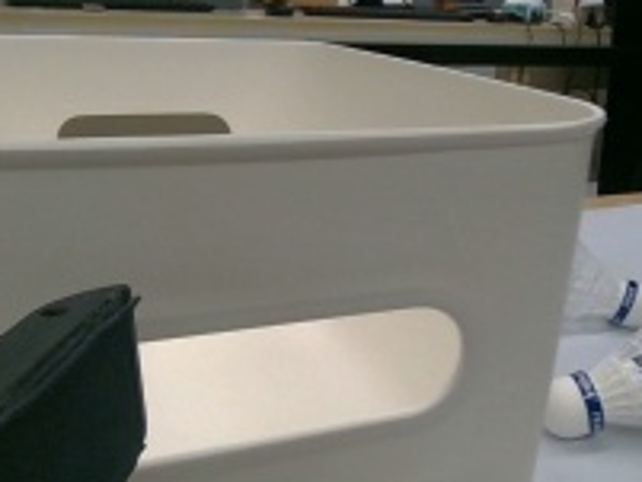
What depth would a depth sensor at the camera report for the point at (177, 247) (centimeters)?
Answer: Around 12.1cm
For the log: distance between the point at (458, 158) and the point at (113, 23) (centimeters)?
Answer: Around 136.4cm
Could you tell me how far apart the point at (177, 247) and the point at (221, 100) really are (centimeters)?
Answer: Around 25.9cm
